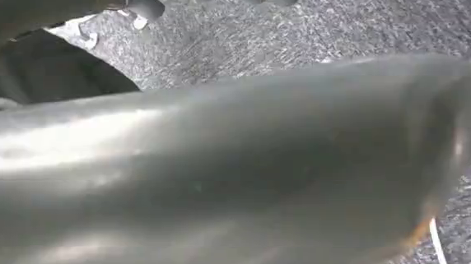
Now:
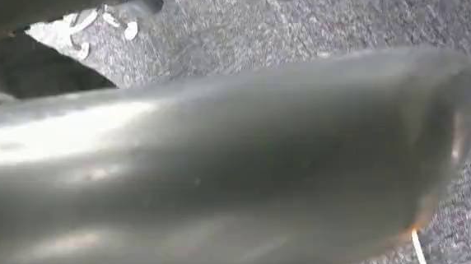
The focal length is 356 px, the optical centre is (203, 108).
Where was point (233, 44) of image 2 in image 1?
[246, 35]
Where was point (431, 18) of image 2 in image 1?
[457, 10]
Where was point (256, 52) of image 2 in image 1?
[270, 44]
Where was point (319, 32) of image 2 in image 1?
[337, 24]
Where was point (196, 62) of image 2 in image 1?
[208, 53]
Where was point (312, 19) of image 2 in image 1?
[329, 10]
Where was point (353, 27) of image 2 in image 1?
[373, 19]
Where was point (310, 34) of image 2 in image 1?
[327, 26]
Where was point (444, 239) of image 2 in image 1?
[466, 240]
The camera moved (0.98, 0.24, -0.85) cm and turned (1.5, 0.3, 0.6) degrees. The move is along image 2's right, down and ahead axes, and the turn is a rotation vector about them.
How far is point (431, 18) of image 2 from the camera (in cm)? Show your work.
In image 1: (457, 10)
Lens distortion: small
Without the rotation = (457, 10) rotated by (-1.5, -0.3, -0.6) degrees = (451, 18)
Disparity in x = 451 − 431 = 20 px
Pixels from centre = 451 − 203 = 248 px
Depth = (focal length × move right − pixels from centre × move ahead) ÷ disparity = (356 × 0.98 − 248 × (-0.85)) ÷ 20 = (348.88 − (-210.8)) ÷ 20 = 559.68 ÷ 20 = 28.0 cm
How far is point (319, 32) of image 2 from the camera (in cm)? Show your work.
In image 1: (337, 24)
Lens distortion: small
Without the rotation = (337, 24) rotated by (-1.5, -0.3, -0.6) degrees = (333, 33)
Disparity in x = 333 − 319 = 14 px
Pixels from centre = 333 − 203 = 130 px
Depth = (focal length × move right − pixels from centre × move ahead) ÷ disparity = (356 × 0.98 − 130 × (-0.85)) ÷ 14 = (348.88 − (-110.5)) ÷ 14 = 459.38 ÷ 14 = 32.8 cm
